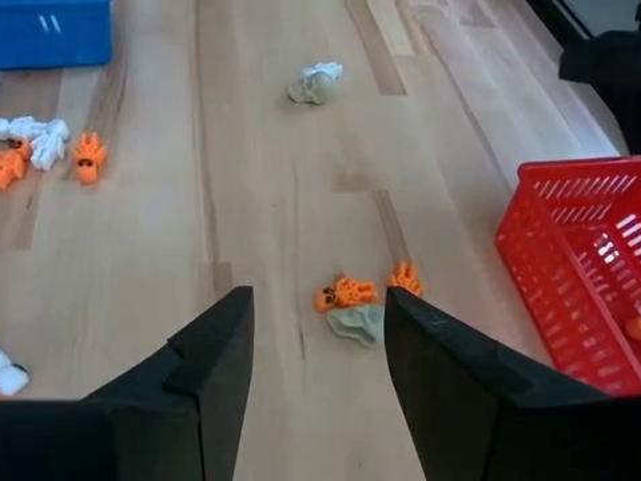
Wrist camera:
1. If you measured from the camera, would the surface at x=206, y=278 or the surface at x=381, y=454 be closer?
surface at x=381, y=454
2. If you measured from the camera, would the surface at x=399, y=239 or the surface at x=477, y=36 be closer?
surface at x=399, y=239
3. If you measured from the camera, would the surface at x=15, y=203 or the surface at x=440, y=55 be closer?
surface at x=15, y=203
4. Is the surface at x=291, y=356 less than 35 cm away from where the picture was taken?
yes
